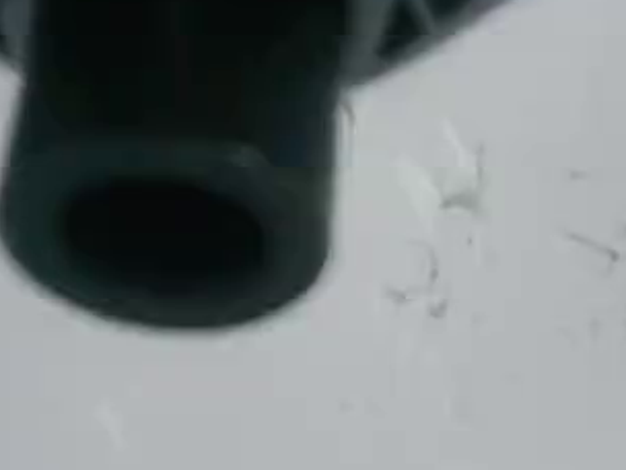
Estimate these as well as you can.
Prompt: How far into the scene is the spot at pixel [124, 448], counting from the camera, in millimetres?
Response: 236 millimetres

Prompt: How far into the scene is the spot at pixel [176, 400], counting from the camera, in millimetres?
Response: 232 millimetres

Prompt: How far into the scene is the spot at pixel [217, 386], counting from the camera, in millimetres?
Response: 230 millimetres

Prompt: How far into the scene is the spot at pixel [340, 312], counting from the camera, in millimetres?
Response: 222 millimetres

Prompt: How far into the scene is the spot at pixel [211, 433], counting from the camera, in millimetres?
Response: 233 millimetres

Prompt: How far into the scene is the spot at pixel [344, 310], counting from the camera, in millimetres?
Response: 222 millimetres

